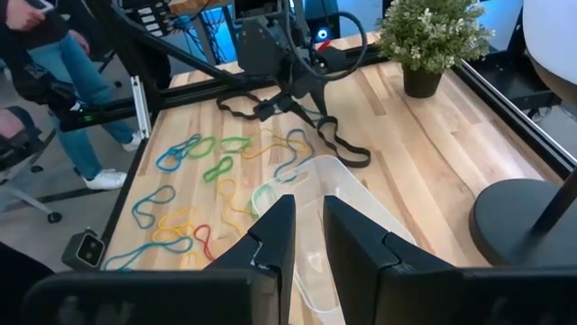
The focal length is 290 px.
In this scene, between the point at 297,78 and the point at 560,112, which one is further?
the point at 560,112

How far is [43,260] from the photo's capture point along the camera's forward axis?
1545 mm

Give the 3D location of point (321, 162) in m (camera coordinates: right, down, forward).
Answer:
(0.061, 0.005, 0.525)

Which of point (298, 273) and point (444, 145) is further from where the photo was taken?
point (444, 145)

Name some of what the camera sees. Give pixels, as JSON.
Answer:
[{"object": "person", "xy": [54, 54]}]

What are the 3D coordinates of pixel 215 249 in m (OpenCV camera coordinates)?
(-0.111, 0.138, 0.454)

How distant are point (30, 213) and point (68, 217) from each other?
0.32m

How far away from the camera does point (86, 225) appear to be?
166.5cm

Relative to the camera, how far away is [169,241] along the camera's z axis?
48.0 centimetres

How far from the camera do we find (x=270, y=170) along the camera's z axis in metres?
0.55

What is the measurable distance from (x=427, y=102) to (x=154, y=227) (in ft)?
1.89

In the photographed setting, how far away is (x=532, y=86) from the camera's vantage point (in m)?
1.58

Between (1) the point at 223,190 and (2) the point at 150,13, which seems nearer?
(1) the point at 223,190

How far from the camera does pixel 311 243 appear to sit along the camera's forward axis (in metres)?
0.43

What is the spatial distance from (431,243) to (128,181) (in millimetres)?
566

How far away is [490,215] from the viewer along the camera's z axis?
14.98 inches

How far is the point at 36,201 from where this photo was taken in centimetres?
174.2

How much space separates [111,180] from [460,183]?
1.89 metres
